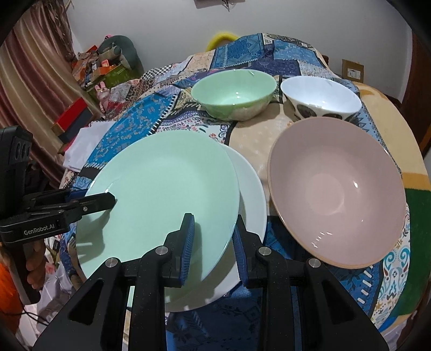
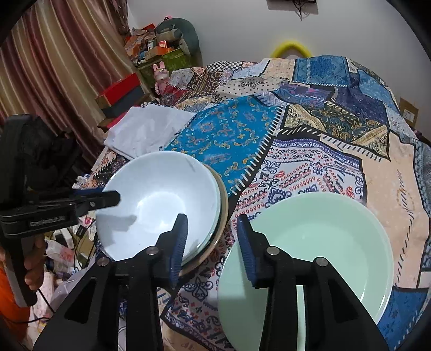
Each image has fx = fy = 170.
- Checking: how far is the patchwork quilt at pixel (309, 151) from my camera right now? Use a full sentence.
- The patchwork quilt at pixel (309, 151) is at a depth of 8.6 in.
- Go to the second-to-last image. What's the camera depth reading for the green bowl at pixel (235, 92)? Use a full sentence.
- The range from the camera to the green bowl at pixel (235, 92) is 11.6 in.
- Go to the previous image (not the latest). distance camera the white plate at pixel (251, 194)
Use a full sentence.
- From the lens, the white plate at pixel (251, 194) is about 5.7 in away.
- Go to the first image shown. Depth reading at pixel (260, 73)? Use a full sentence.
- The depth of pixel (260, 73) is 10.1 in.
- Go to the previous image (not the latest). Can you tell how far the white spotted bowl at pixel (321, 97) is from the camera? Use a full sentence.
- The distance from the camera to the white spotted bowl at pixel (321, 97) is 9.2 in.
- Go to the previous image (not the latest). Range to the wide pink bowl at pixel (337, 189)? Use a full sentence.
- The depth of the wide pink bowl at pixel (337, 189) is 5.9 in.
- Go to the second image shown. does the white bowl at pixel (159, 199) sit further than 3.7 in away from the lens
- Yes.
